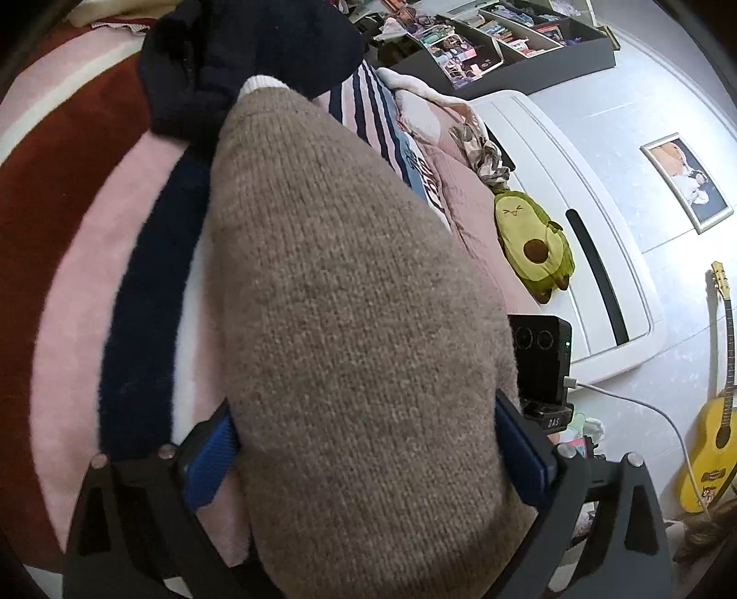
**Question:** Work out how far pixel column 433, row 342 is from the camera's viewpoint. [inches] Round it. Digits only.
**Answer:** 3

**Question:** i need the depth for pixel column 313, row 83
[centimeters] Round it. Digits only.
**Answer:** 22

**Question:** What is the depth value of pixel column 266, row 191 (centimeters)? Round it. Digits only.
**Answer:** 10

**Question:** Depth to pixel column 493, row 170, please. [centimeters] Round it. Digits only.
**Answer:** 79

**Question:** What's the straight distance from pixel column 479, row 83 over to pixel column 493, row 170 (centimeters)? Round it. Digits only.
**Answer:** 87

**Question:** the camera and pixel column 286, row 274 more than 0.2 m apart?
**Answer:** no

